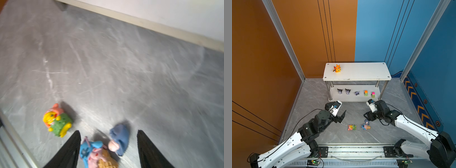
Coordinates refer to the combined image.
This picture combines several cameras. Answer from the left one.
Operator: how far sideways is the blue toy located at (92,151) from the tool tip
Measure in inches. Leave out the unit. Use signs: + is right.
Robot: -1.2
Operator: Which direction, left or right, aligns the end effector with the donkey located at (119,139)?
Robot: right
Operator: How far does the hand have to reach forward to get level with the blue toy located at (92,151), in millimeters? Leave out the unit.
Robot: 34
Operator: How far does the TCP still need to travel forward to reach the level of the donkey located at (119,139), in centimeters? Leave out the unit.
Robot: 3.8
